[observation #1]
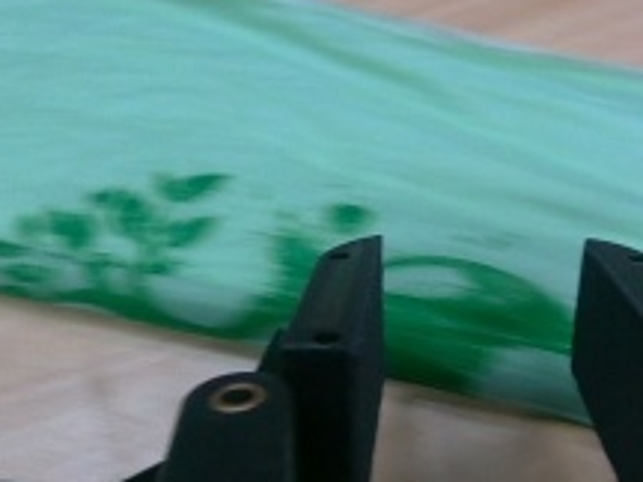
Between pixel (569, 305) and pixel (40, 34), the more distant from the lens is pixel (40, 34).
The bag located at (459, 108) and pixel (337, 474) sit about 10.2 cm from each other.
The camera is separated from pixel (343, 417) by 7.5 cm.
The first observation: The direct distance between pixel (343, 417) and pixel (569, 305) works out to 6.7 cm.
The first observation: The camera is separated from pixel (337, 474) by 7.6 cm.
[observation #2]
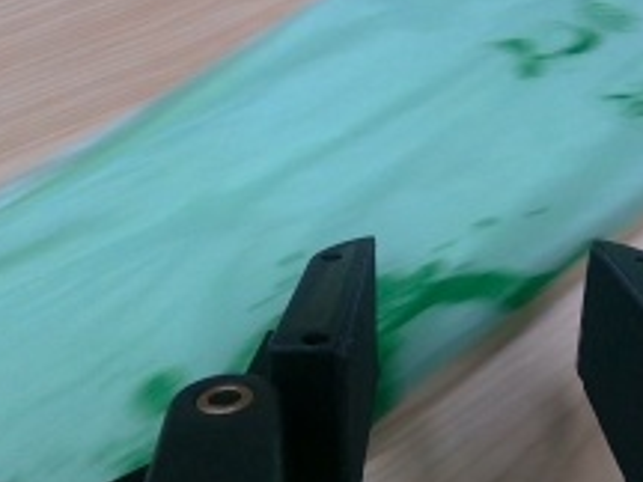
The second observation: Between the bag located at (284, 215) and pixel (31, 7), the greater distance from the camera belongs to pixel (31, 7).
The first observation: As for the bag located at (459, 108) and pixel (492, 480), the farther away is the bag located at (459, 108).
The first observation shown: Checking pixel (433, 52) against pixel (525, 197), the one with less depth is pixel (525, 197).
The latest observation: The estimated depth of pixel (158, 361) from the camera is 12.9 cm.
